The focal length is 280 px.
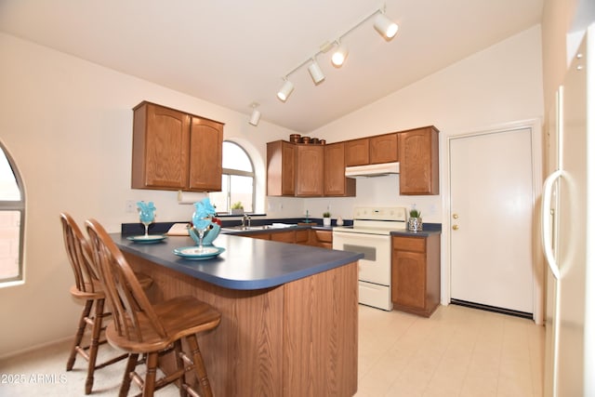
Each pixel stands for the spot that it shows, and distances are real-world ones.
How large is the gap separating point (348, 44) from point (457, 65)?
1596 mm

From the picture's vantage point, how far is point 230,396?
4.49 feet

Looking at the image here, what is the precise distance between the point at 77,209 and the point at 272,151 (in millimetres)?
2464

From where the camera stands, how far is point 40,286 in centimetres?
224

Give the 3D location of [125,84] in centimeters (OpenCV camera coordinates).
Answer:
(-169, -113, 272)

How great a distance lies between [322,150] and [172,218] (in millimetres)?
2338

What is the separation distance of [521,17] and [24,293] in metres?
5.07

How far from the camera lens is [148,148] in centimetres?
259

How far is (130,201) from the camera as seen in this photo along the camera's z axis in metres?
2.76

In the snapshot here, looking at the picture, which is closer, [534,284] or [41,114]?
[41,114]

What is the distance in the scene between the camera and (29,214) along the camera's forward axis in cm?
218

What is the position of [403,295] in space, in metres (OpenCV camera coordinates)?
(1.17, 1.06, 3.04)

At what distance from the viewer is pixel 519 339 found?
246 centimetres

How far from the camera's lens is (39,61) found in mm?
2242

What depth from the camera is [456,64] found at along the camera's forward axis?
3.38 meters

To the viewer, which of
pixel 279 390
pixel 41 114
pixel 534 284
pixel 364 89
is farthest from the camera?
pixel 364 89

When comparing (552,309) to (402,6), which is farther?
(402,6)

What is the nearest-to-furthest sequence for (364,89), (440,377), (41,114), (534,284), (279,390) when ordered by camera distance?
(279,390)
(440,377)
(41,114)
(534,284)
(364,89)

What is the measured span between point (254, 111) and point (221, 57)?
103 cm

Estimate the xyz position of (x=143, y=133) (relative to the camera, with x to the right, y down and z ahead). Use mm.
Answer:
(-1446, -612, 2598)

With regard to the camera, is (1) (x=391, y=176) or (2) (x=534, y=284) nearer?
(2) (x=534, y=284)

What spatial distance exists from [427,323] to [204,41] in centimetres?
340

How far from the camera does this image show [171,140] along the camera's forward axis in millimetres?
2736
